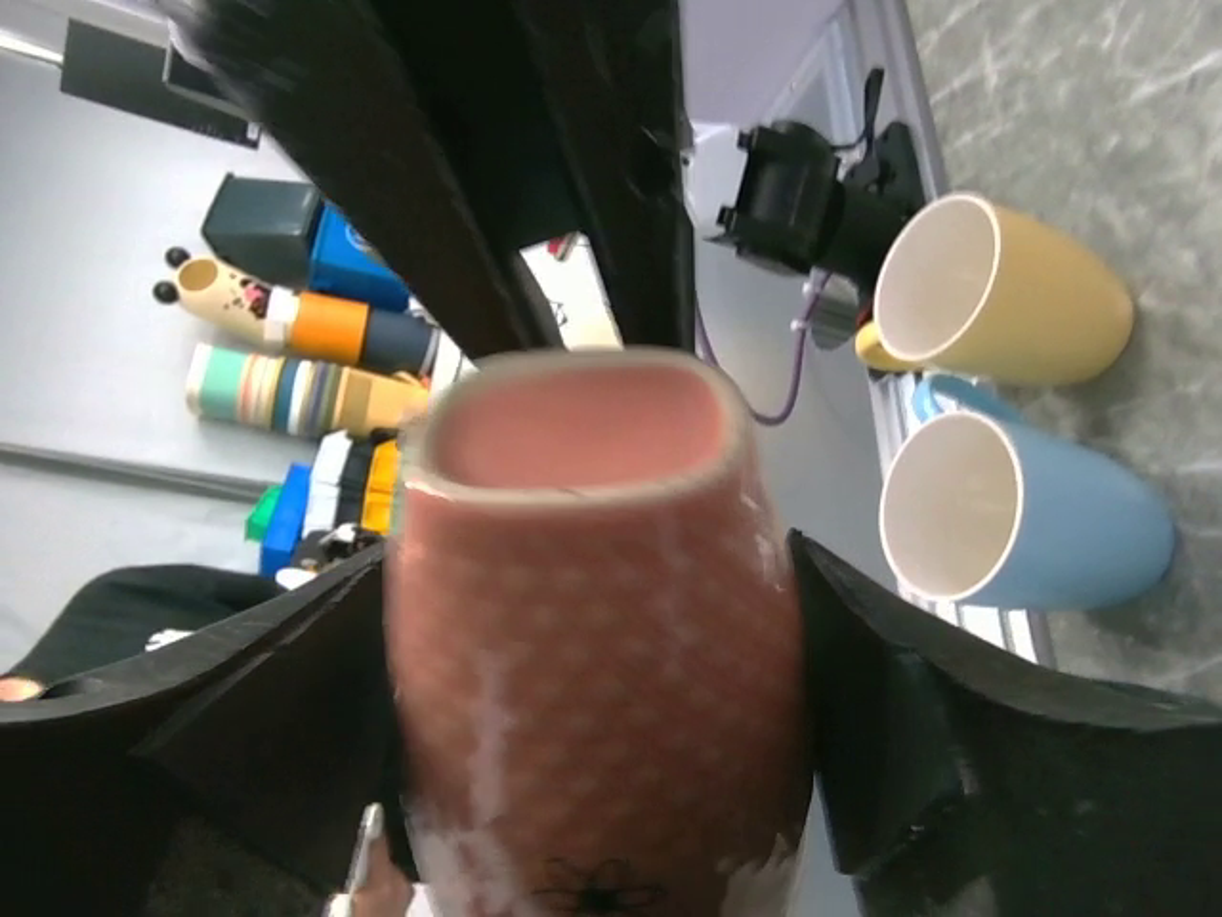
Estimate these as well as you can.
1. Work out how long the mug seen at column 974, row 539 is.
Around 11.7 centimeters
2. Find the depth of the mug seen at column 974, row 539.
Around 34.2 centimeters
